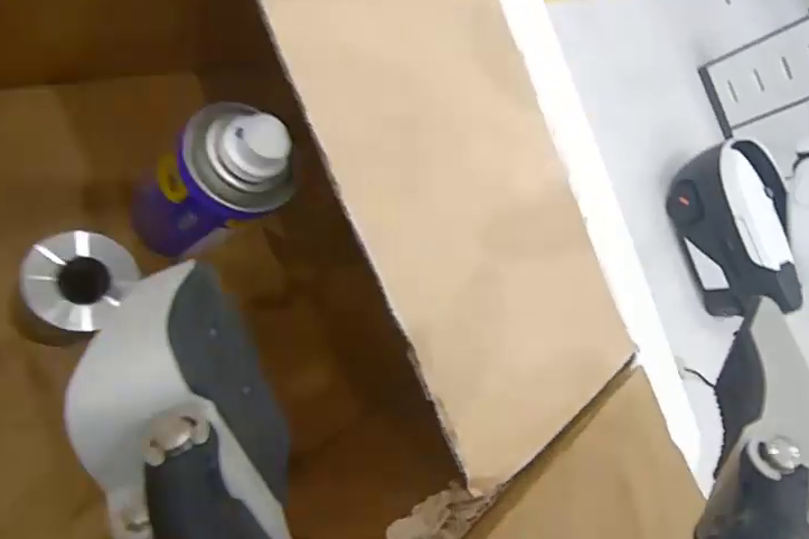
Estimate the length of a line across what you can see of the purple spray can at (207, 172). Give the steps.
Physical size ≈ 4.0 cm
Edge pixels: (183, 127), (234, 224)
Size in the image = √((234 − 183)² + (224 − 127)²) = 110 px
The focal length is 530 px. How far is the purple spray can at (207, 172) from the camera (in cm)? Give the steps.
Depth = focal length × physical size ÷ size in the image = 530 × 4.0 ÷ 110 = 19.3 cm
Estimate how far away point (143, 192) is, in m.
0.240
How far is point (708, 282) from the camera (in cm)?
214.9
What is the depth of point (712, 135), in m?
2.777
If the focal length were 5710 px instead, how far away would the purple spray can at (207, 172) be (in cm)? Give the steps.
Depth = focal length × physical size ÷ size in the image = 5710 × 4.0 ÷ 110 = 207.6 cm
